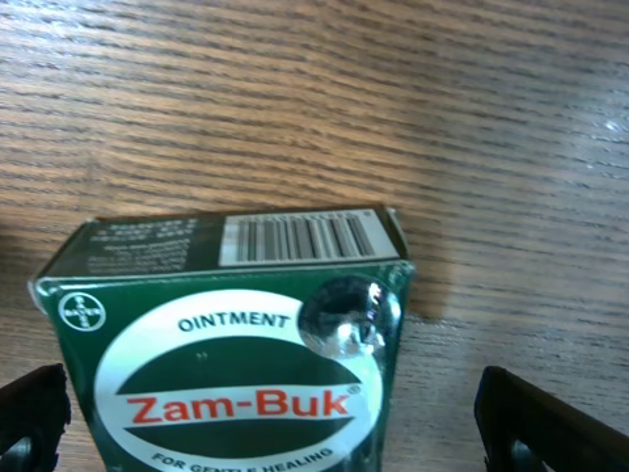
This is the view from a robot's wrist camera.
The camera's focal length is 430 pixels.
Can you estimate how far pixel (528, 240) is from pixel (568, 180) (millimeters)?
16
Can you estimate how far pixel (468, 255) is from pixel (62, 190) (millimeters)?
94
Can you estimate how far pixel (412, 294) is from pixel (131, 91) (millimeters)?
79
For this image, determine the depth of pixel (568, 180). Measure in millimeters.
98
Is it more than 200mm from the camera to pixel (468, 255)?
no
